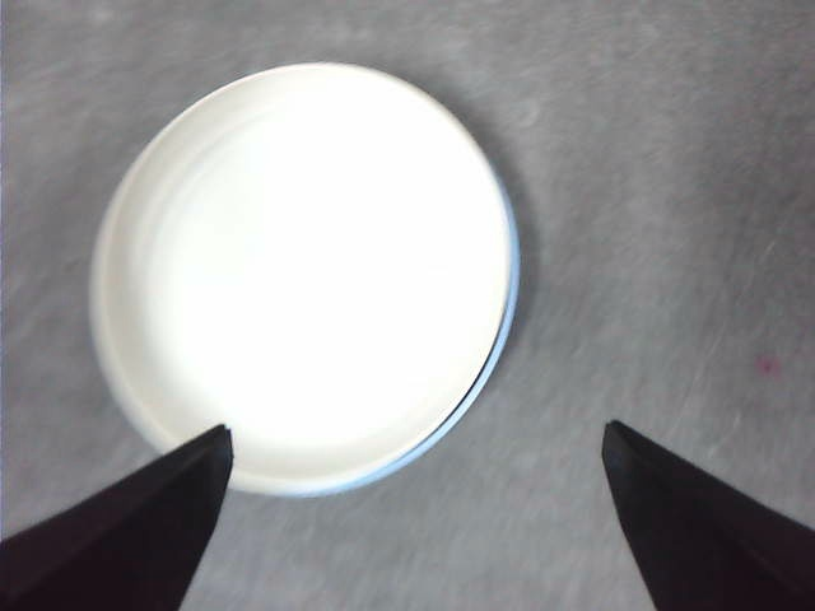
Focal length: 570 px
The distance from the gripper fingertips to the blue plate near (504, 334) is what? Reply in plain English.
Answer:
146 millimetres, roughly.
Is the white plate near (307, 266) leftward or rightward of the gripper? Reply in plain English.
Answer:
Hmm, left.
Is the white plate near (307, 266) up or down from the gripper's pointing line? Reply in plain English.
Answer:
Go down.
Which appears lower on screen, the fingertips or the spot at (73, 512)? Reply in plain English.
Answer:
The spot at (73, 512) is lower in the photo.
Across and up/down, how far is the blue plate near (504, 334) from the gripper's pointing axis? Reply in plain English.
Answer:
You'd move 39 millimetres right and 36 millimetres down.
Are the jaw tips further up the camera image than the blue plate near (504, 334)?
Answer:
No.
